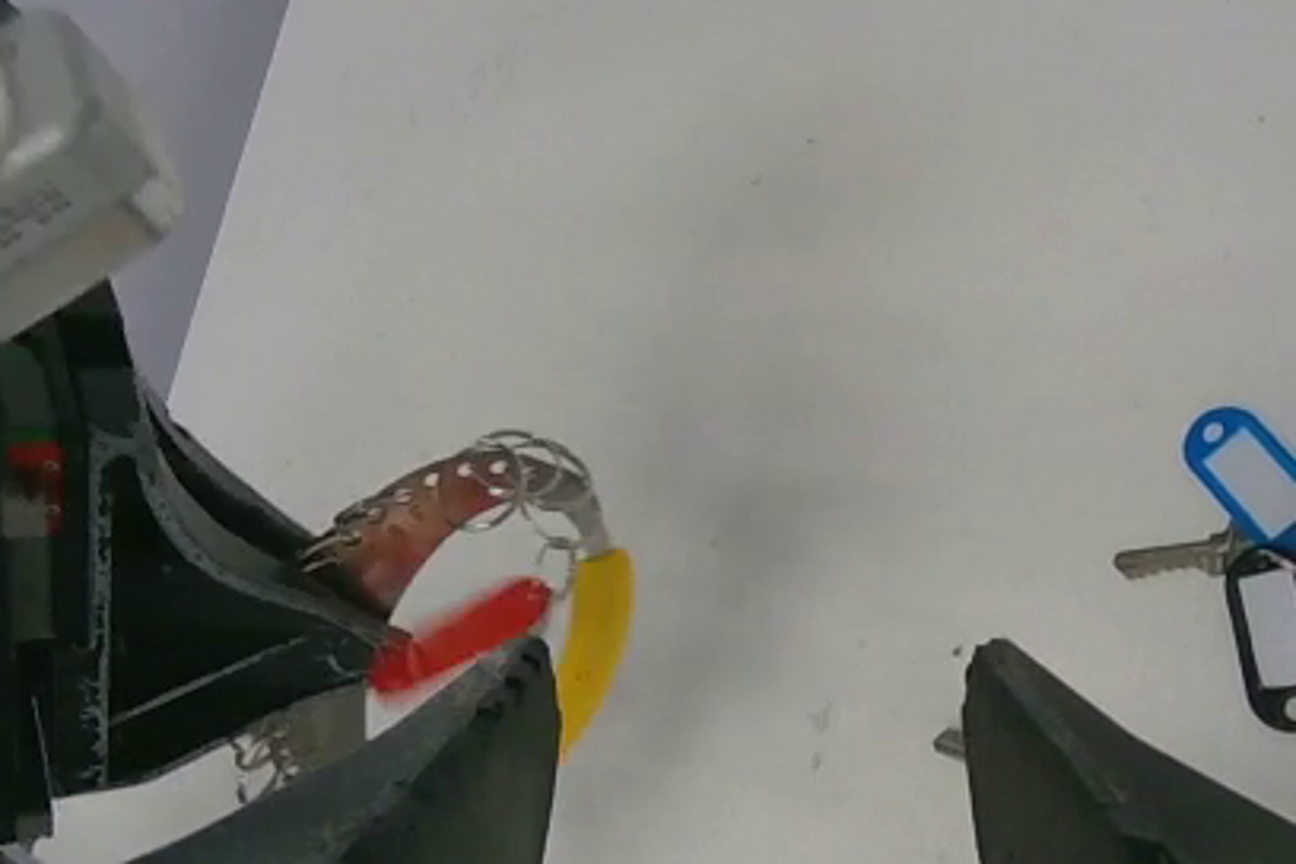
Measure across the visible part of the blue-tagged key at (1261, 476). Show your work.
Actual size ≈ 2.1 cm
Opposite edges: (1227, 507), (1289, 452)
Size in the image = √((1289 − 1227)² + (507 − 452)²) = 83 px
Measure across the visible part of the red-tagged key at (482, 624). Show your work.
Actual size ≈ 5.1 cm
Opposite edges: (369, 682), (550, 591)
Size in the image = √((550 − 369)² + (682 − 591)²) = 203 px
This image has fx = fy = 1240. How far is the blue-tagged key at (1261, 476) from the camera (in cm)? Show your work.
Distance = focal length × actual size / size in the image = 1240 × 2.1 / 83 = 31.4 cm
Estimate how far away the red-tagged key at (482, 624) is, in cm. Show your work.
Distance = focal length × actual size / size in the image = 1240 × 5.1 / 203 = 31.2 cm
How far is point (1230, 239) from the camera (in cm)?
35.3
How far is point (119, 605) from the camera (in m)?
0.244
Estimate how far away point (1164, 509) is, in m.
0.345
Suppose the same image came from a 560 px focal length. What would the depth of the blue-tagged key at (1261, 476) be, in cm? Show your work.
Distance = focal length × actual size / size in the image = 560 × 2.1 / 83 = 14.2 cm
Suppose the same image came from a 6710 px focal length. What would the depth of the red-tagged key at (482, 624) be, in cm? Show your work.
Distance = focal length × actual size / size in the image = 6710 × 5.1 / 203 = 168.6 cm
